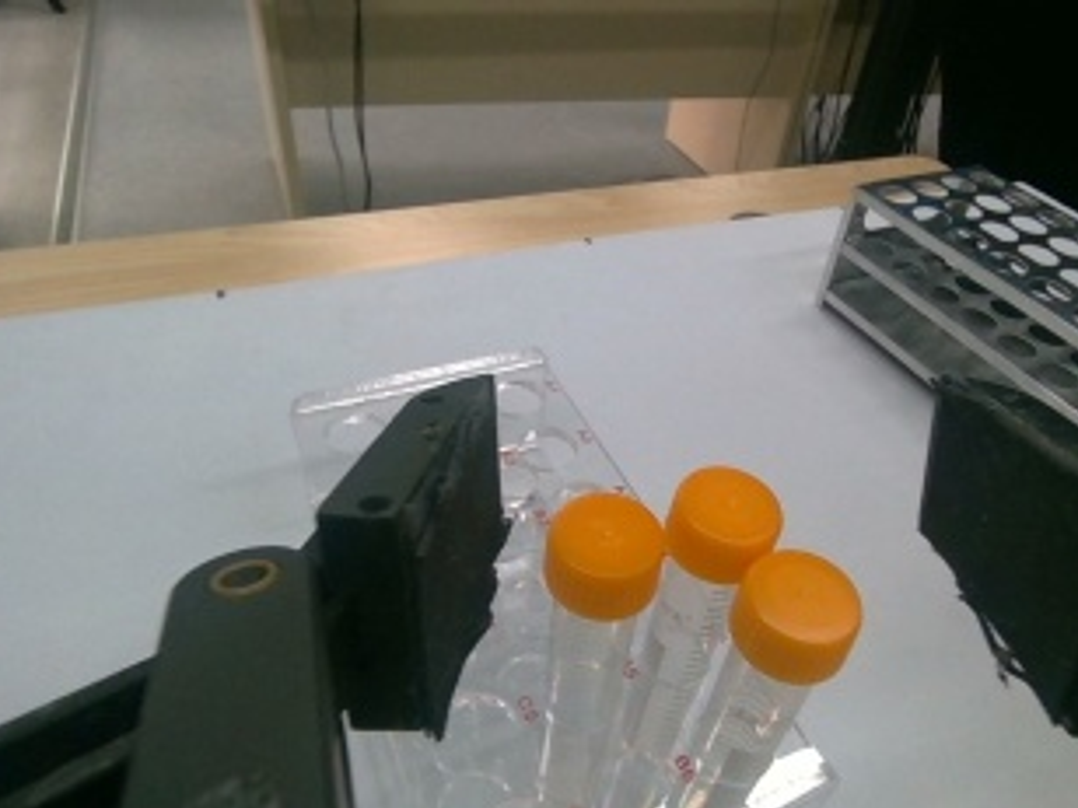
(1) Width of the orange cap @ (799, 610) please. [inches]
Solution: Roughly 0.8 inches.
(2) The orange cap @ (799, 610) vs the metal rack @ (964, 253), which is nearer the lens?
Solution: The orange cap.
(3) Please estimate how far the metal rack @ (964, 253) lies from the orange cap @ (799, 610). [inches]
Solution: Roughly 10.7 inches.
